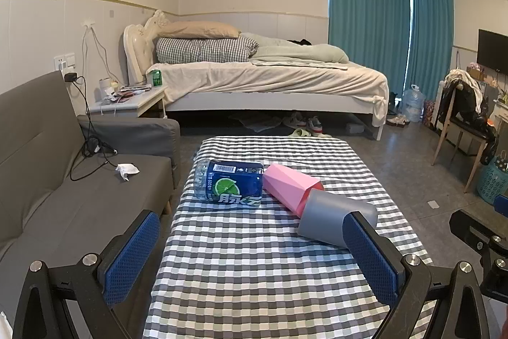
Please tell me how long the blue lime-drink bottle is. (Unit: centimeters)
It's 10.8 cm long.
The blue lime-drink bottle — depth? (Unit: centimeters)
The camera is 34.2 cm from the blue lime-drink bottle.
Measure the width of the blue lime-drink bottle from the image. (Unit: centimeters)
I'd say 6.9 cm.
